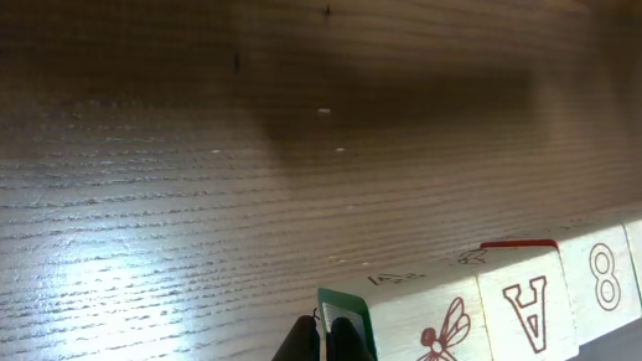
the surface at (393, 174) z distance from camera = 0.184 meters
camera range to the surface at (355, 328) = 0.085 meters
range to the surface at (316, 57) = 0.151 meters
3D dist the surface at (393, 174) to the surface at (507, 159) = 0.079 meters
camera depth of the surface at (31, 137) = 0.116 meters
